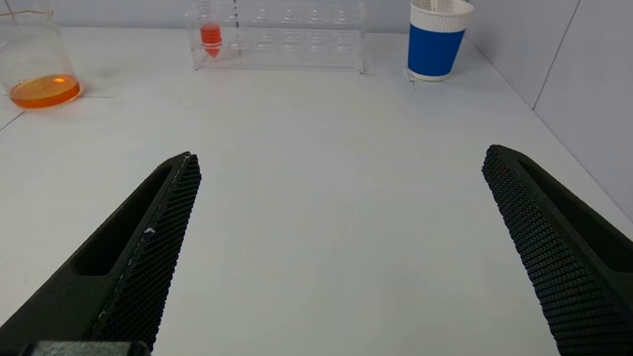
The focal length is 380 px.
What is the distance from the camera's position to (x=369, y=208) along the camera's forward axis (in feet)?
1.01

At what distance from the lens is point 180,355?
8.30 inches

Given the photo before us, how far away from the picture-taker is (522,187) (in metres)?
0.10

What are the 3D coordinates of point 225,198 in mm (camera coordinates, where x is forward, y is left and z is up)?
(314, 76, -17)

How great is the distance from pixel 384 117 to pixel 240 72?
21.4cm

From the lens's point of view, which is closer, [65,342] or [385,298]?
[65,342]

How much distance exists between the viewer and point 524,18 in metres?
0.47

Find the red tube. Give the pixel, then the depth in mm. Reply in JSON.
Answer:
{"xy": [210, 35], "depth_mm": 504}

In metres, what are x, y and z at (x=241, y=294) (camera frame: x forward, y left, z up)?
(0.243, 0.048, -0.075)

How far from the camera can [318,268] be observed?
0.855 feet

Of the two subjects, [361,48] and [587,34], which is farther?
[361,48]

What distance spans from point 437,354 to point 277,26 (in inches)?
23.60

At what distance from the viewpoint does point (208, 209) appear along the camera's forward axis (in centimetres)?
30.4

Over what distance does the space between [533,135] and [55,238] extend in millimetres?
453

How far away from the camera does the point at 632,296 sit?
2.75 inches

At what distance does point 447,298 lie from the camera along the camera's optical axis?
0.24 metres

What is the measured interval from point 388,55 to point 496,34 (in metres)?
0.15

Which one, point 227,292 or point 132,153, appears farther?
point 132,153
